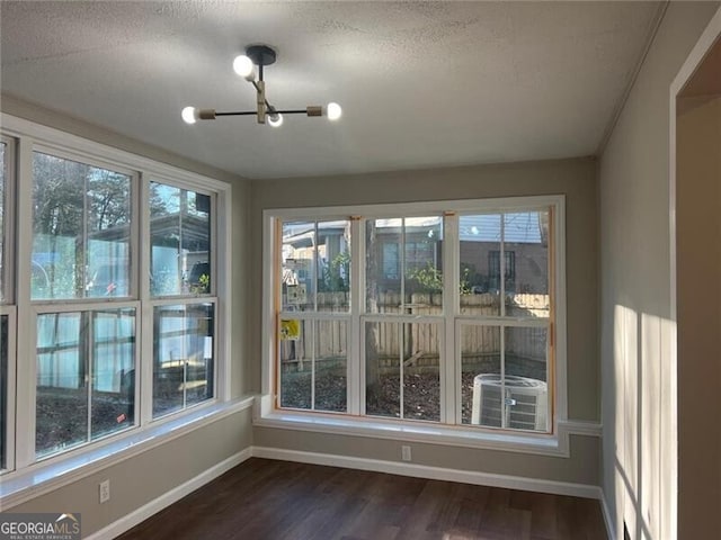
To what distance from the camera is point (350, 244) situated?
412 cm

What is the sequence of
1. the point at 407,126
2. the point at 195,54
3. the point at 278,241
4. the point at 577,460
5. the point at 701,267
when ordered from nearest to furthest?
the point at 701,267 → the point at 195,54 → the point at 407,126 → the point at 577,460 → the point at 278,241

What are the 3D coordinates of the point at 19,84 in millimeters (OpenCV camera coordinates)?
(-1606, -873, 2236)

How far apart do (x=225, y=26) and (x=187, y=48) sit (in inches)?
10.4

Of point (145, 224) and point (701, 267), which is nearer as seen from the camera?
point (701, 267)

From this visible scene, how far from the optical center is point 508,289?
3.74 metres

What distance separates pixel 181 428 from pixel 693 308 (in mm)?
3128

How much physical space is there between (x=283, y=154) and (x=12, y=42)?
1797 millimetres

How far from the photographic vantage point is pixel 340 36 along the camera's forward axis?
1761mm

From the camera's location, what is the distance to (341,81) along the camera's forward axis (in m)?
2.16

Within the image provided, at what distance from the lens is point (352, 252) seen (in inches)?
162

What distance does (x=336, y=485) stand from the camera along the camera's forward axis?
3580mm

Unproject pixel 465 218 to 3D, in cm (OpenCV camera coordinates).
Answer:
(85, -41, 383)

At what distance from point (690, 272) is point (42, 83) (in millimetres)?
2733

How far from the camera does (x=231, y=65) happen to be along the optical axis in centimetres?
201

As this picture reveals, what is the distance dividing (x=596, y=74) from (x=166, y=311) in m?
3.06

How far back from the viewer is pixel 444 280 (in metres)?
3.87

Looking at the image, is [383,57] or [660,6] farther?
[383,57]

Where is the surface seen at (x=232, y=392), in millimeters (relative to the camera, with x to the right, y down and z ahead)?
(-1101, 1052, 4086)

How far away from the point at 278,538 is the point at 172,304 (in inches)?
69.5

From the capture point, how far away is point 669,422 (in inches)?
57.8

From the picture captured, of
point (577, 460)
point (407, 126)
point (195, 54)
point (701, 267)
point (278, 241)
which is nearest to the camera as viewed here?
point (701, 267)

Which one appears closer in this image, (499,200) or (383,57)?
(383,57)
